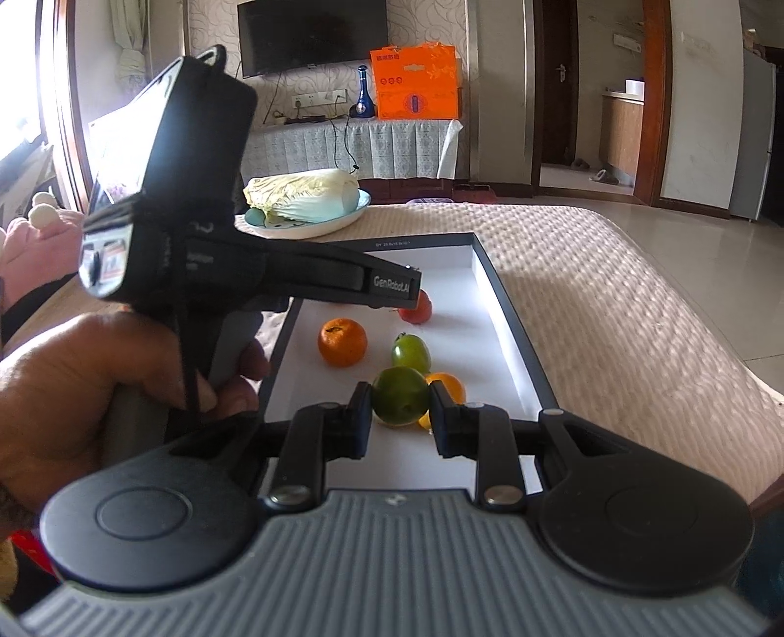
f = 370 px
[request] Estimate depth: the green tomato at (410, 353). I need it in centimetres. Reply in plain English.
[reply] I'd estimate 25.6 centimeters.
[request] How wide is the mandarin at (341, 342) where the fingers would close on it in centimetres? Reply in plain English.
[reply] Roughly 3.8 centimeters.
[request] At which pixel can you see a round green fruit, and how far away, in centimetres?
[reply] (399, 396), 12.2 centimeters
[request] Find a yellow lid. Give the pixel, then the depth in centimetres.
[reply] There isn't a yellow lid in this view.
